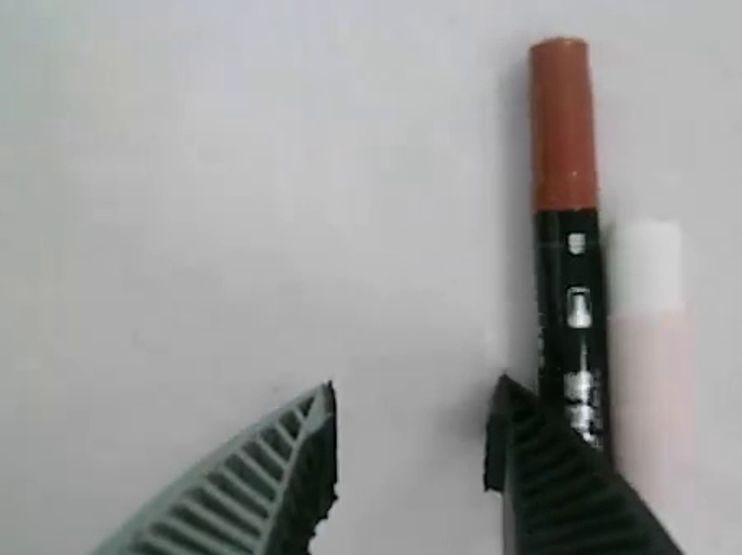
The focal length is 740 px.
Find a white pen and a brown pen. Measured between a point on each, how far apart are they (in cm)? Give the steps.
White pen: at (651, 325), depth ≈ 13.6 cm
Brown pen: at (566, 131), depth ≈ 13.5 cm
Gap in the image plane ≈ 3.9 cm
Depth gap = 13.6 − 13.5 = 0.1 cm
Total distance = √(gap in the image plane² + depth gap²) = √(3.9² + 0.1²) = 3.9 cm
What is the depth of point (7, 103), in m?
0.16
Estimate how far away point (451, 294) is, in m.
0.15
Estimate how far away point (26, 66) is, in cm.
15.6
